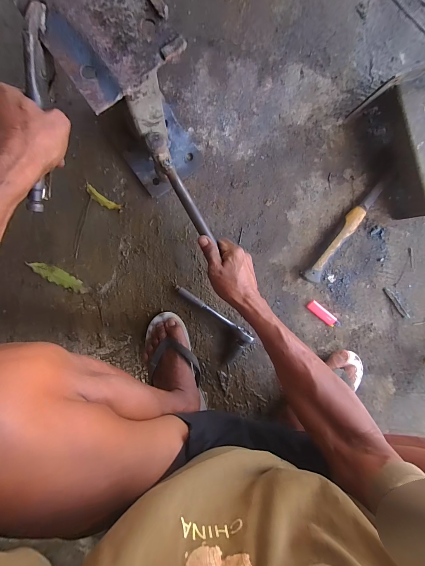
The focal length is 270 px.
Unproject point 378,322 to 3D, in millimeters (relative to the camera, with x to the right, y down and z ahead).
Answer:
(358, 85, 586)

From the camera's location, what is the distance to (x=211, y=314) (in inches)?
22.29

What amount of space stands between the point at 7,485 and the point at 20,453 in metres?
0.021

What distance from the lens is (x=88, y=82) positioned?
30.2 centimetres

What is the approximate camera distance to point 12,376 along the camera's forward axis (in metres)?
0.197

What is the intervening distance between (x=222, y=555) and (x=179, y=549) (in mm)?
33

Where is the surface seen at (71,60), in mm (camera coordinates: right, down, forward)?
(-154, -243, 297)

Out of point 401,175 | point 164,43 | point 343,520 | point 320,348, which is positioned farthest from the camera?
point 320,348

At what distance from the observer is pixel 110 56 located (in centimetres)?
29.6

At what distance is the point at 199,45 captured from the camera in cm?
51.4

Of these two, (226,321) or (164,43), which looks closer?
(164,43)

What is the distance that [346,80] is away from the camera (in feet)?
1.745

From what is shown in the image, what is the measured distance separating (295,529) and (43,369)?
0.247 meters

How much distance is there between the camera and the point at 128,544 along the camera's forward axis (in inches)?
7.29

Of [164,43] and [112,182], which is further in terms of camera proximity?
[112,182]

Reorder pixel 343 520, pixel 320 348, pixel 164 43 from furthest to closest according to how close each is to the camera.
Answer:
pixel 320 348 → pixel 164 43 → pixel 343 520

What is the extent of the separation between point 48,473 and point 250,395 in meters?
0.450

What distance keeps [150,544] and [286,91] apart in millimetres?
682

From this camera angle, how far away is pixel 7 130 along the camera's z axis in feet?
0.888

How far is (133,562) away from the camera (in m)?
0.175

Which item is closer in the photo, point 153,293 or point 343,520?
point 343,520

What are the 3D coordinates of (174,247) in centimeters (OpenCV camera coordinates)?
(-7.7, -7.3, 55.8)

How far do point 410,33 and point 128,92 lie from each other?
0.590 metres
